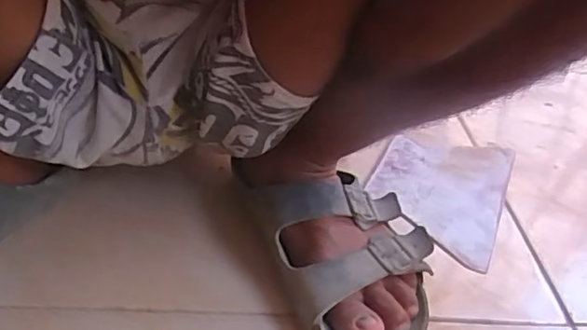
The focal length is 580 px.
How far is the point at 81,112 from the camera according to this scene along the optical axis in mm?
432

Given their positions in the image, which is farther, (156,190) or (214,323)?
(156,190)

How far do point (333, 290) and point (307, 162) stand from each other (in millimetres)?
102

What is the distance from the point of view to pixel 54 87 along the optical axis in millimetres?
397

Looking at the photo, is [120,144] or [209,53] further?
[120,144]

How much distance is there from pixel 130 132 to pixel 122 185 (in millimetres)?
134

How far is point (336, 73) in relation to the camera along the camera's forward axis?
0.381 meters

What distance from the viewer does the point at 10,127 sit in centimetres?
39.5

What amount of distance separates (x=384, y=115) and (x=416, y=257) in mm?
125

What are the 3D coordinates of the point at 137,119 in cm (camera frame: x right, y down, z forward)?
(-11.5, -3.3, 42.9)

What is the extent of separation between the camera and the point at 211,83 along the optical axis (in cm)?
39.1

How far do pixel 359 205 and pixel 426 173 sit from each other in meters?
0.170

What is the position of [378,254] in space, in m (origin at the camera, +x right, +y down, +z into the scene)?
(0.064, 0.067, 0.439)

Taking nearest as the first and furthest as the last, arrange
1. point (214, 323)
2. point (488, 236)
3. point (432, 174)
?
point (214, 323), point (488, 236), point (432, 174)

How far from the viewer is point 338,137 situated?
16.85 inches

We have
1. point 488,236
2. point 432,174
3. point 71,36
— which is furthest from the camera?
point 432,174

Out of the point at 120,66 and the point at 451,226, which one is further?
the point at 451,226

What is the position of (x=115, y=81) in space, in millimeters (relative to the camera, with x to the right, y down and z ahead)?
(-129, -60, 421)

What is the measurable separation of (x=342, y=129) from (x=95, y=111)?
0.605ft

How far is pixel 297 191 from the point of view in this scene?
45.3cm

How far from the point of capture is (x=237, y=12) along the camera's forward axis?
363 millimetres

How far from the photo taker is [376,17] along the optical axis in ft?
1.009

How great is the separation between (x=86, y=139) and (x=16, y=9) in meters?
0.126
